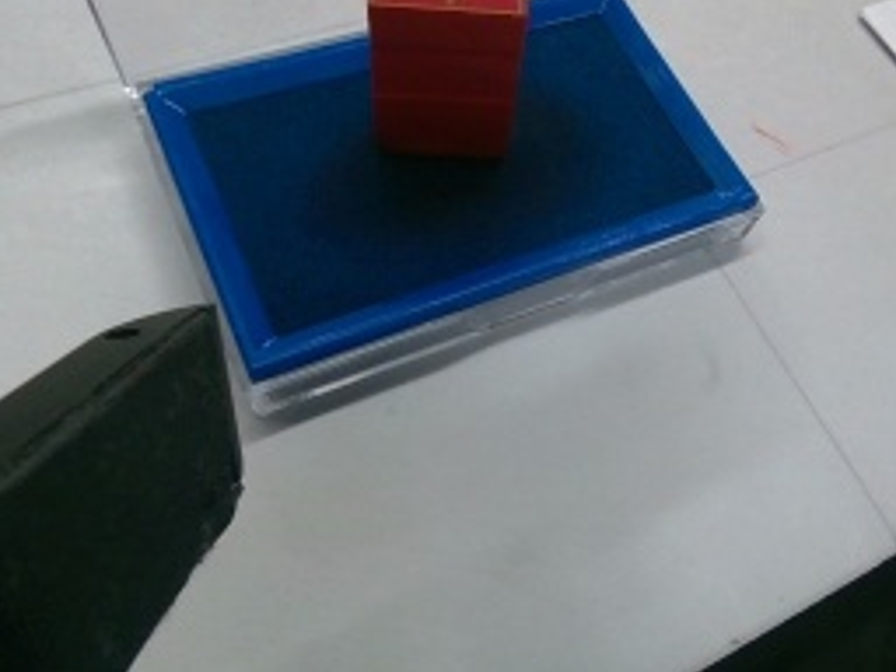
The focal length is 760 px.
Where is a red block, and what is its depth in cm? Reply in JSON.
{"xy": [446, 29], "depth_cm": 15.3}
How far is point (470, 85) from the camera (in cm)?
16.7
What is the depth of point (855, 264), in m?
0.213
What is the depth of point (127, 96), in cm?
19.9
